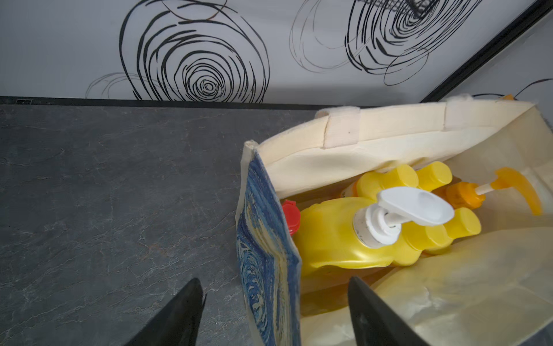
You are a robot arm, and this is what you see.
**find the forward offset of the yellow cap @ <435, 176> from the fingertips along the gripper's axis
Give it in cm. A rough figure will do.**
13 cm along the approach axis.

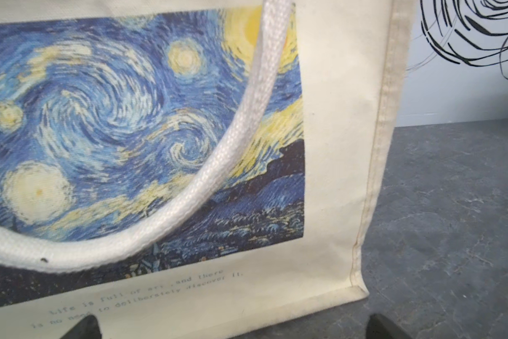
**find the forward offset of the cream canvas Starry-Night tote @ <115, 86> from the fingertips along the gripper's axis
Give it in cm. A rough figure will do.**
8 cm along the approach axis.

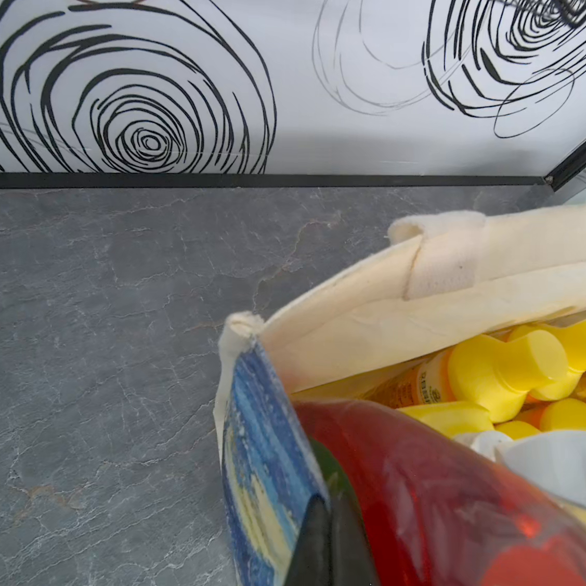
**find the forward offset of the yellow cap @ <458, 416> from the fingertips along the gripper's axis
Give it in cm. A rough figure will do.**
8 cm along the approach axis.

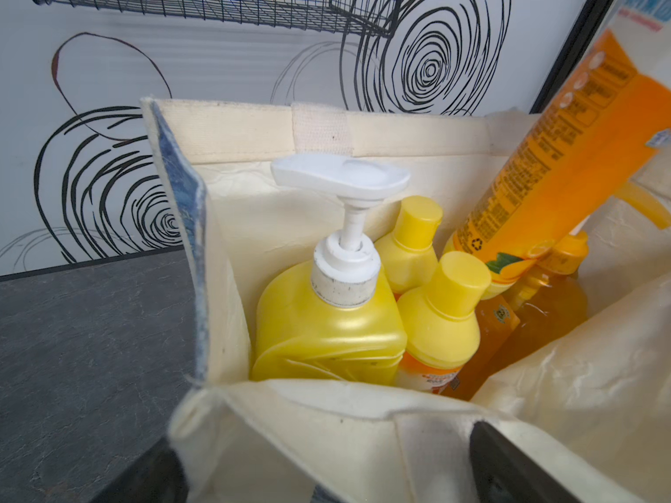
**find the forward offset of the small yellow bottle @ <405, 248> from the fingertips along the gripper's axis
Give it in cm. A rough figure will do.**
12 cm along the approach axis.

